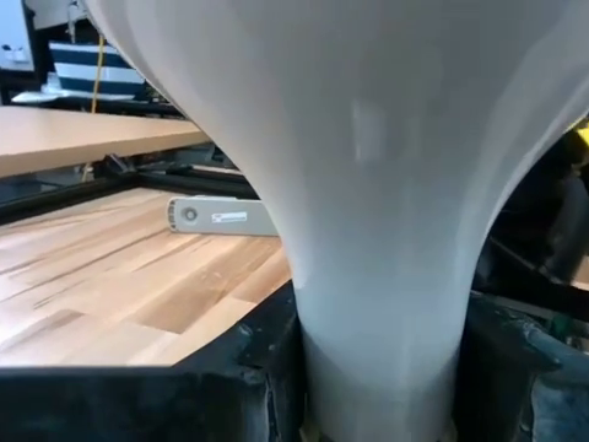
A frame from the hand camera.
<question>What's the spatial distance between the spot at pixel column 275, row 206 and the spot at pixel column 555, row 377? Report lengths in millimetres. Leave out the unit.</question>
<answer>48</answer>
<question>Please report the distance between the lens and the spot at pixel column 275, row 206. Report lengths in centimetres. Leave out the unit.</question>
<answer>6.6</answer>
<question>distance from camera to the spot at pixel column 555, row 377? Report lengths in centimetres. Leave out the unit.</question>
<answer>5.2</answer>
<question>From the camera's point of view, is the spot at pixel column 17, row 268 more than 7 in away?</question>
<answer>Yes</answer>
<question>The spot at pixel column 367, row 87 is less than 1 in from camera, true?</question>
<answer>No</answer>
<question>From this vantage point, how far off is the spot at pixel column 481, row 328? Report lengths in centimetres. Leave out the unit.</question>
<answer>7.0</answer>
